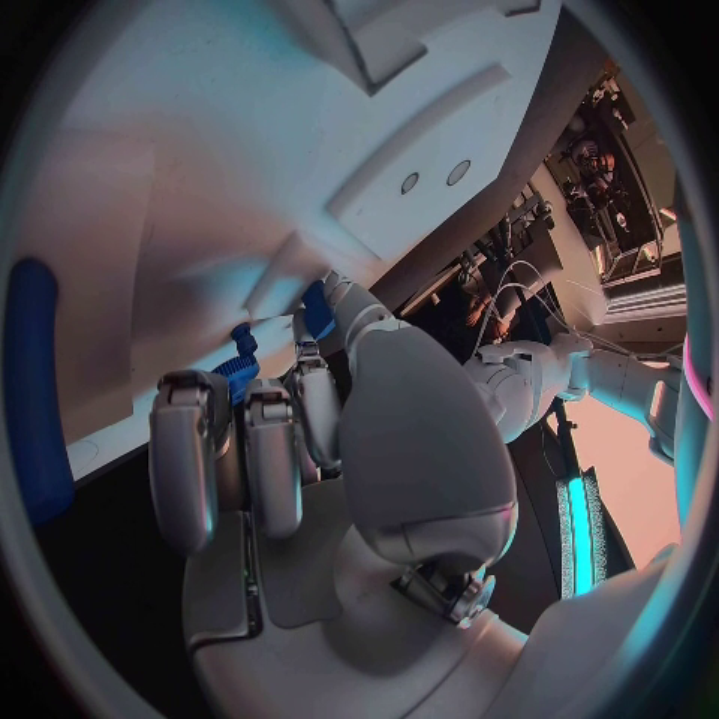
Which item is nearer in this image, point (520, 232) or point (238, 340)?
point (238, 340)

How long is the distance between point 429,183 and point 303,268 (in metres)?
0.09

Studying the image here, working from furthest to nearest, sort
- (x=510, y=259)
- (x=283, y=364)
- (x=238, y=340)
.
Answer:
(x=510, y=259), (x=283, y=364), (x=238, y=340)

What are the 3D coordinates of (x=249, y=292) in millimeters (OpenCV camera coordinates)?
(-58, -30, 101)

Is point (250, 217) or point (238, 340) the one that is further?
point (238, 340)

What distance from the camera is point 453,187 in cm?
12.3

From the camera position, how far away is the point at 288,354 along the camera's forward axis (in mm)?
250

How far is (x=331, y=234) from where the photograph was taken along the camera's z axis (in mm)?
105

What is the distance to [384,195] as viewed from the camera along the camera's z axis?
9.0 centimetres

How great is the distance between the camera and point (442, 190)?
0.391 feet

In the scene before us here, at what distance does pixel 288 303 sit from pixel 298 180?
69mm

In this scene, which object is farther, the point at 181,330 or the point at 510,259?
the point at 510,259

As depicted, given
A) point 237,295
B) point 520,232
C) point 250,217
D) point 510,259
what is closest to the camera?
point 250,217

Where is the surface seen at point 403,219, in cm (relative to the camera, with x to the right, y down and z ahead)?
(3.5, -7.9, 12.7)

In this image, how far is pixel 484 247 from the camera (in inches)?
23.40

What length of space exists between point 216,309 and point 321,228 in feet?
0.21

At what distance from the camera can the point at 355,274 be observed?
16.7cm

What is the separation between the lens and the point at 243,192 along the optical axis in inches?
2.13

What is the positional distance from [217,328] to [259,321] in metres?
0.03

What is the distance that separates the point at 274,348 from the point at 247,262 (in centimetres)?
12.5

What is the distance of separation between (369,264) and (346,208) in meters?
0.09

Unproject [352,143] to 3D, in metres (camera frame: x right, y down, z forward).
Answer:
(0.000, -0.069, 0.063)

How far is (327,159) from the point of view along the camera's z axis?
64 millimetres
